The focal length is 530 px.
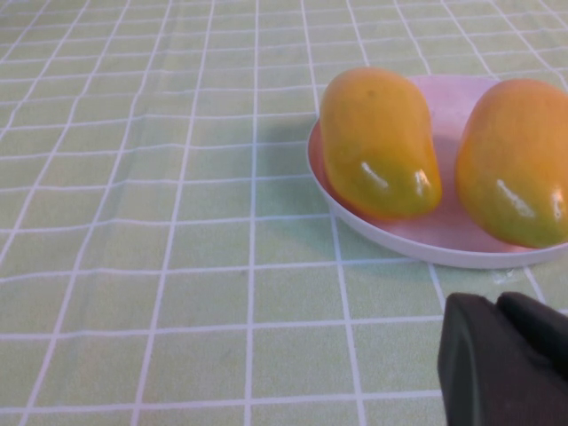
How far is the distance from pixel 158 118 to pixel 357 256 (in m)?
0.206

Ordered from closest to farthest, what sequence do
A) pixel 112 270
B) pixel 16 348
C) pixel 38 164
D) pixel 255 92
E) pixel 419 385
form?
pixel 419 385, pixel 16 348, pixel 112 270, pixel 38 164, pixel 255 92

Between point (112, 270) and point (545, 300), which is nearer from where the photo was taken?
point (545, 300)

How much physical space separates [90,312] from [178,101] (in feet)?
0.693

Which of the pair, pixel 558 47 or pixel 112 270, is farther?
pixel 558 47

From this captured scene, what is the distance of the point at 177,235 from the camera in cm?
31.3

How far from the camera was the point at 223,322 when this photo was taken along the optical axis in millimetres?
265

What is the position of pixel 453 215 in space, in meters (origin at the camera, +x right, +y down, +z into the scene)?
(0.099, -0.003, 0.308)

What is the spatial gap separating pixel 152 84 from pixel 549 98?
306 millimetres

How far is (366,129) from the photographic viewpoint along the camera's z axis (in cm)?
29.1

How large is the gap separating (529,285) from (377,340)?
3.34 inches

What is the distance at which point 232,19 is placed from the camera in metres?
0.553

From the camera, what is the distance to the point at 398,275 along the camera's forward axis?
280 millimetres

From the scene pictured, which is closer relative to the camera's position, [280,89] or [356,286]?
[356,286]

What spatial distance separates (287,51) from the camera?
1.607 ft

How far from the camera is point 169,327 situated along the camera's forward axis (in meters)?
0.265

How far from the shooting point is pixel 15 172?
368 mm

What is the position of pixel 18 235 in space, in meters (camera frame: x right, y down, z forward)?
(-0.156, 0.009, 0.322)

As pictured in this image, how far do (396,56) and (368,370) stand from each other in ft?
1.047

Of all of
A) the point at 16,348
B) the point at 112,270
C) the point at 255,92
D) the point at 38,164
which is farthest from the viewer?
the point at 255,92

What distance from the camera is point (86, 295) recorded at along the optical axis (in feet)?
0.928

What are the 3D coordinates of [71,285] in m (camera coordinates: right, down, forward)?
(-0.112, 0.035, 0.289)

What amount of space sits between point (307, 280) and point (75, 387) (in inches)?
4.76
